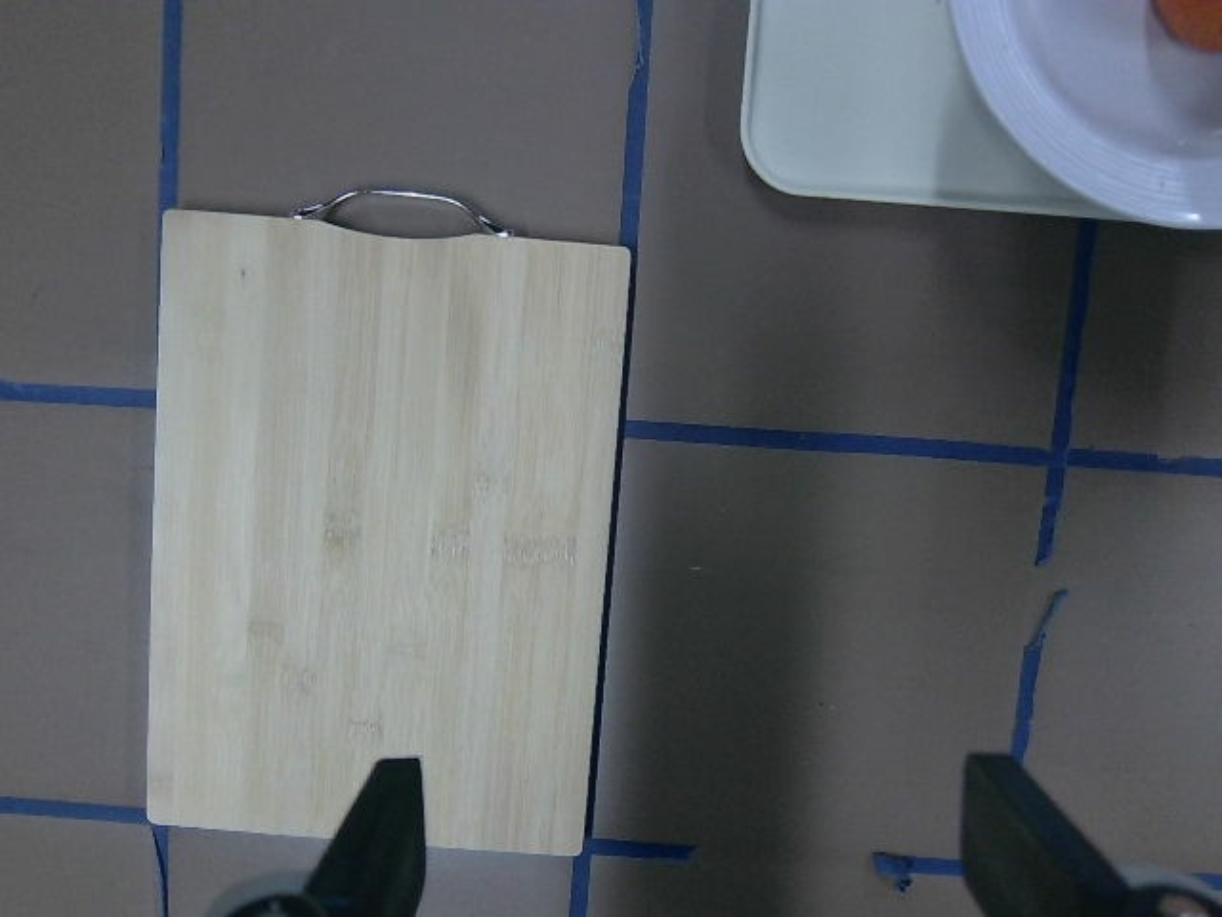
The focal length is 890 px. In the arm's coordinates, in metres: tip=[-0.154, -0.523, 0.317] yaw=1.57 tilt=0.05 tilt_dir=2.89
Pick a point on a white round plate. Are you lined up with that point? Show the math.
White round plate: at (1104, 100)
Where the gripper would land: (637, 527)
Gap right in the picture ≈ 0.244 m
Gap up in the picture ≈ 0.218 m
Picture right, in the arm's axes = (cos(yaw), sin(yaw)) = (cos(1.57), sin(1.57)) = (0.001, 1.000)
Picture up, in the arm's axes = (-sin(yaw), cos(yaw)) = (-1.000, 0.001)
Move = gap right × picture right + gap up × picture up = 0.244 × (0.001, 1.000) + 0.218 × (-1.000, 0.001) = (-0.218, 0.244) m
Goal = tip + move = (-0.154, -0.523) + (-0.218, 0.244) = (-0.372, -0.279) m
Distance to move = √((-0.218)² + 0.244²) = 0.327 m
Lined up (within 0.02 m)? 0.327 ≥ 0.02, so no
